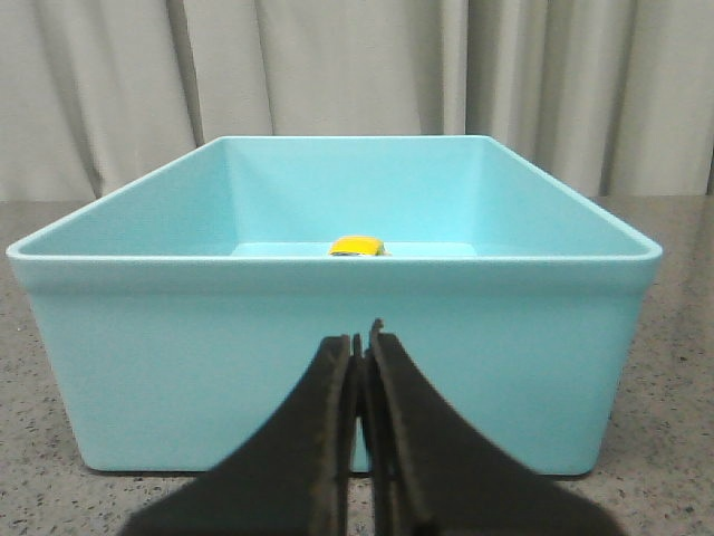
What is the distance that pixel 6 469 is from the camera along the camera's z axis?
23.9cm

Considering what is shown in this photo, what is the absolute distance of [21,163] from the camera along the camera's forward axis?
2.224 feet

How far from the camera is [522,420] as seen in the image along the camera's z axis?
21.5cm

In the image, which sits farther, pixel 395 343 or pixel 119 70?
pixel 119 70

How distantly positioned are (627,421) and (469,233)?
25.8 centimetres

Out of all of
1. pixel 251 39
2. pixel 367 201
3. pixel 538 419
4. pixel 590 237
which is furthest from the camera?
pixel 251 39

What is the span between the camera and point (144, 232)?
0.309m

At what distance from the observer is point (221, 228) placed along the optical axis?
1.506ft

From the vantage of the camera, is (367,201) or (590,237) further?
(367,201)

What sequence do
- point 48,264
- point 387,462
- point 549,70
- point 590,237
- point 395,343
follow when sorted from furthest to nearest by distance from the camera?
point 549,70 → point 590,237 → point 48,264 → point 395,343 → point 387,462

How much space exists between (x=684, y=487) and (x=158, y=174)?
31.0 cm

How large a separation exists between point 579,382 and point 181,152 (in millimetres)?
573

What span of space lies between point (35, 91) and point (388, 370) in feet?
2.282

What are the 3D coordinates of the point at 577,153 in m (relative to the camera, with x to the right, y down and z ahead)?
(0.273, -0.112, 0.686)

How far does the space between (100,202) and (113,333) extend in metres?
0.087

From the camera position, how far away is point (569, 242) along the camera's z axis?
0.898ft

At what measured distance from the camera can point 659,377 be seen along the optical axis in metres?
0.298

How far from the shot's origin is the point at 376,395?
101mm

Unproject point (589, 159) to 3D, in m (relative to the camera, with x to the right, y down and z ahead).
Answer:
(0.289, -0.105, 0.686)

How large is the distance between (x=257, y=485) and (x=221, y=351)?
14.7 cm

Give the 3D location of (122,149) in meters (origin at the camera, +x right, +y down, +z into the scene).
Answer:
(-0.289, -0.116, 0.676)

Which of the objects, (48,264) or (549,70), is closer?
(48,264)

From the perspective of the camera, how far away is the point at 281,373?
8.23 inches
